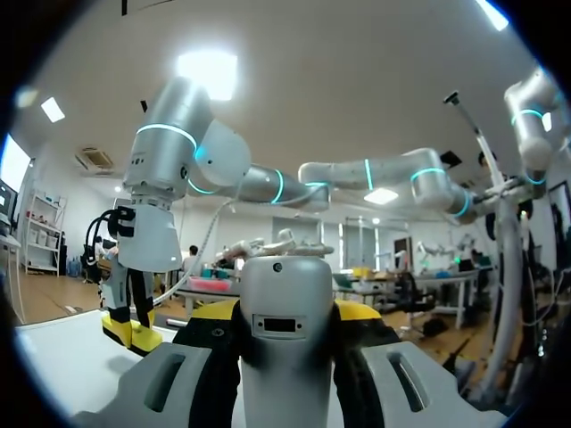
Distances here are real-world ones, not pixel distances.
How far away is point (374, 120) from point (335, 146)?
73.9 centimetres

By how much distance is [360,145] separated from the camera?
2.453m

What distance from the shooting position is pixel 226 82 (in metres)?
1.418

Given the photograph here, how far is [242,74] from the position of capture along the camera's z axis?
4.663 ft

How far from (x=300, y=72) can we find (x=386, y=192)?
10.519ft

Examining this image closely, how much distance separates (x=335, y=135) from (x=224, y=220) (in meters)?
3.505

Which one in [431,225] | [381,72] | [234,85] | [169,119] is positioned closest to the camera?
[169,119]

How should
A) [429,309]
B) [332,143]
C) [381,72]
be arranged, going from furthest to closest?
1. [332,143]
2. [429,309]
3. [381,72]

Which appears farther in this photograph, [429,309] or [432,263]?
[432,263]

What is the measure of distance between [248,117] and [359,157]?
5.768 feet

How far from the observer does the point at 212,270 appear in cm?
157.1

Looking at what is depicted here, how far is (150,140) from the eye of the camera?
0.168 m

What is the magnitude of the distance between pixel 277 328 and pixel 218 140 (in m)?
0.282

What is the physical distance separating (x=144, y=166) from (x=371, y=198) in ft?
15.082

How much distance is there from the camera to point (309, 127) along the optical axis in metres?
2.201

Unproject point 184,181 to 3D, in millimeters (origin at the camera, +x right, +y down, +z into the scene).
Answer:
(-140, -52, 219)

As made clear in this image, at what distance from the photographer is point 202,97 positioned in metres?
0.215

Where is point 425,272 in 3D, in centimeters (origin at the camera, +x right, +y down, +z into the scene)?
(255.0, 97.7, 281.4)

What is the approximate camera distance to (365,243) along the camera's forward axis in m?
4.904

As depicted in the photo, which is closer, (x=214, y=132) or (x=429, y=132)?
(x=214, y=132)

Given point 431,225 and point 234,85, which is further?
point 431,225

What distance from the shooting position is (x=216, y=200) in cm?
450.3

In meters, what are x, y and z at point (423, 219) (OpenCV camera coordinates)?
(3.696, -0.028, 4.313)
